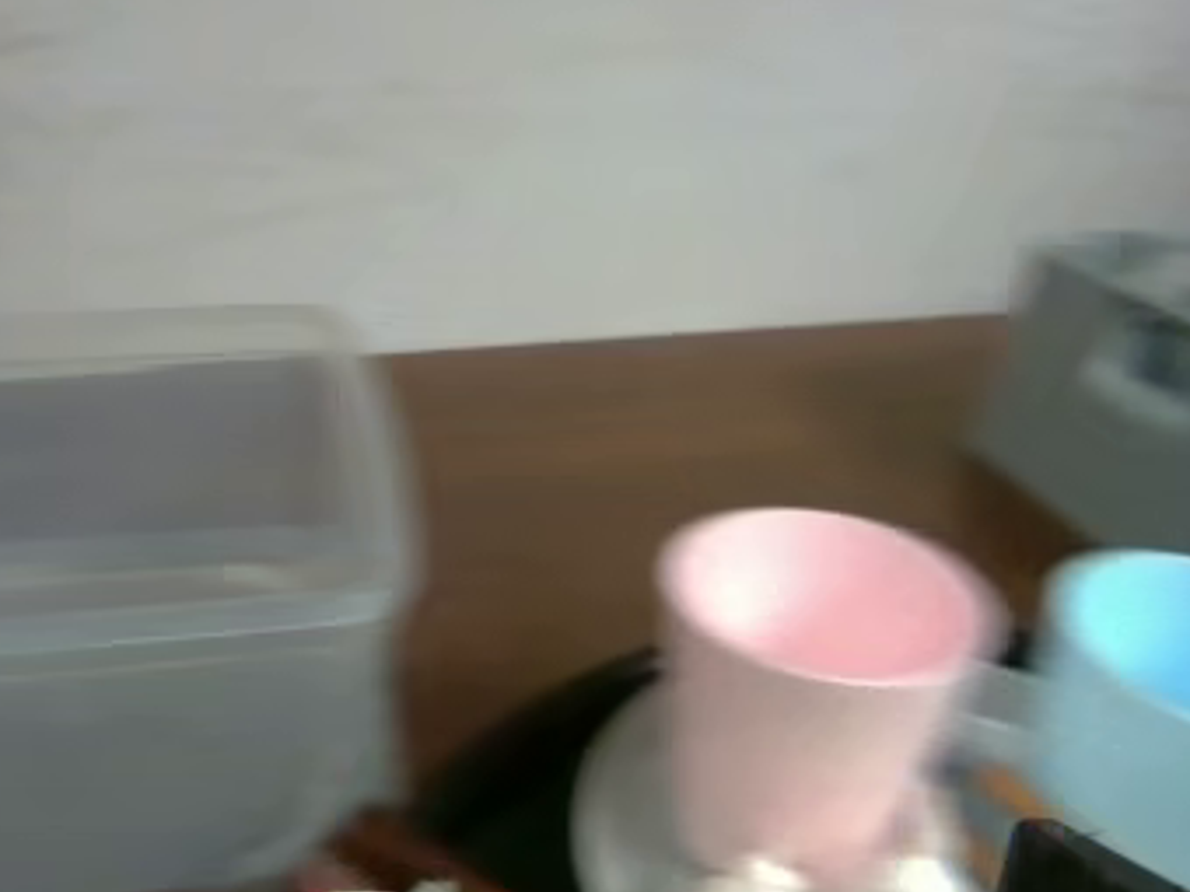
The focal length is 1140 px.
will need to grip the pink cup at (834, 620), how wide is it About 2.9 in.
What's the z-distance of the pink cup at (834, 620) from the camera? About 12.5 in.
